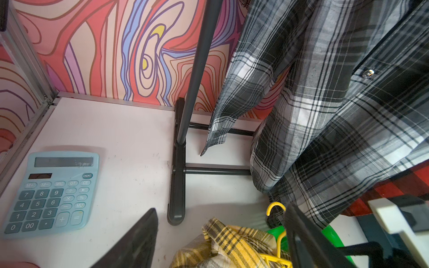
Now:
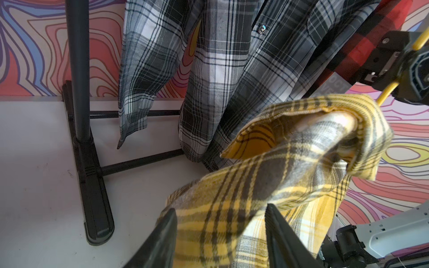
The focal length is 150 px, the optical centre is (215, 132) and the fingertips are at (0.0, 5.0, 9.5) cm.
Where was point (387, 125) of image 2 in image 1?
out of view
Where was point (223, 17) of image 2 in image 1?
[317, 67]
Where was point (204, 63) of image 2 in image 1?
[288, 104]
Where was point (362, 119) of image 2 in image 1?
out of view
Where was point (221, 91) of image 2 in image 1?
[301, 133]
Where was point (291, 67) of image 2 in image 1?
[410, 121]
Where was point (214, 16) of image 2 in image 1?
[306, 66]
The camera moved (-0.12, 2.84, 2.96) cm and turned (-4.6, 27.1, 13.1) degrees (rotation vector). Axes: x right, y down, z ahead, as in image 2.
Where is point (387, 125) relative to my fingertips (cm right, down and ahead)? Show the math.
Same point in image 1: out of view, so can't triangulate
Depth ≈ 11.4 cm
Right of the camera = (x − centre x) × depth / focal length = (387 − 215) × 11.4 / 150 = 13.1 cm
Down from the camera = (y − centre y) × depth / focal length = (125 − 132) × 11.4 / 150 = -0.5 cm
From the fingertips = (right, down, depth) − fingertips = (13.1, -0.5, 11.4) − (0.0, 5.0, 9.5) = (13.1, -5.5, 1.9) cm
Between the fingers? no
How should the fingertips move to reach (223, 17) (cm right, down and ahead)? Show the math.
Same point in image 1: (317, 67)
Lens distortion: small, but non-square pixels can throw off triangulation
Depth ≈ 20.9 cm
Right of the camera ≈ 1.2 cm
Down from the camera ≈ -15.0 cm
From the fingertips = (right, down, depth) − fingertips = (1.2, -15.0, 20.9) − (0.0, 5.0, 9.5) = (1.2, -20.0, 11.4) cm
Between the fingers? no
